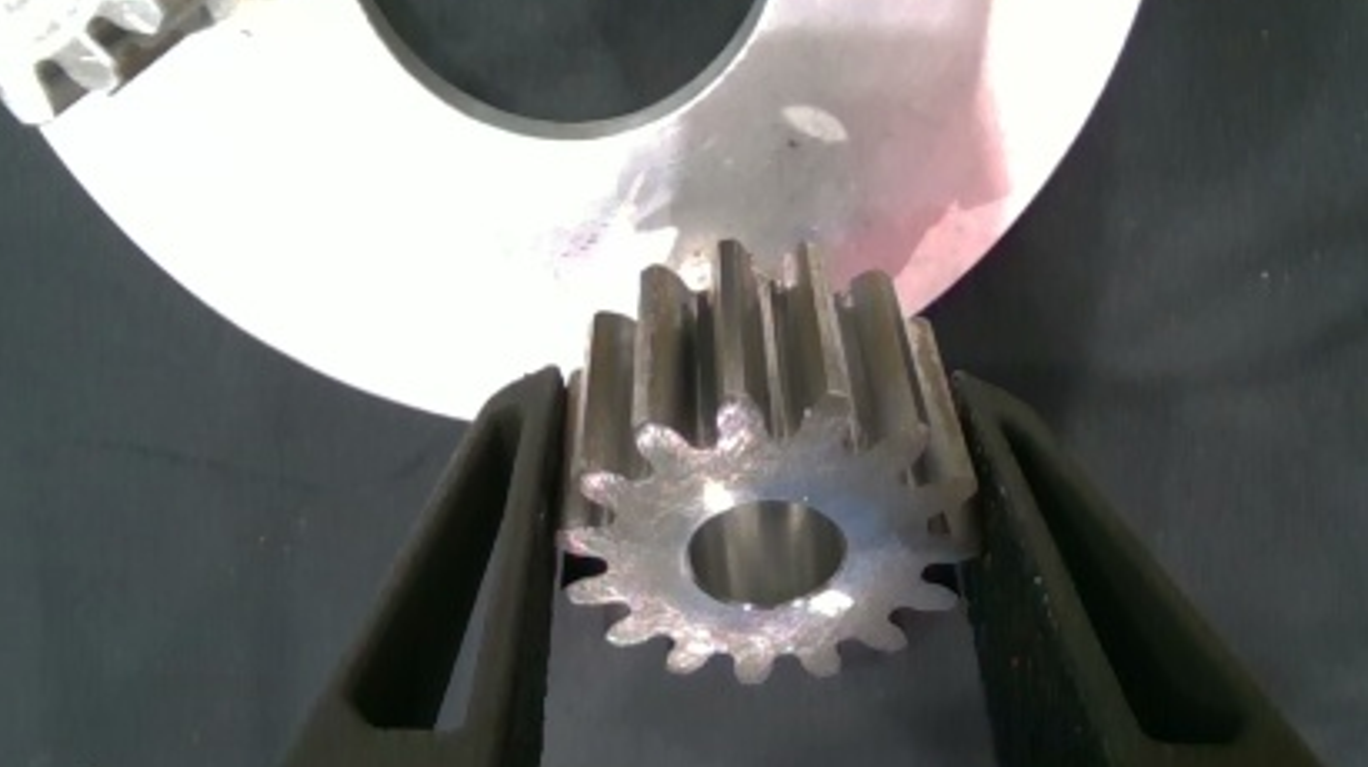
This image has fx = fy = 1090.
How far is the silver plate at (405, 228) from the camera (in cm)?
13.5
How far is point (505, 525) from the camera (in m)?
0.095
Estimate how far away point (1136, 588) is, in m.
0.091
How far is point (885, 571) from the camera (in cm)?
11.2
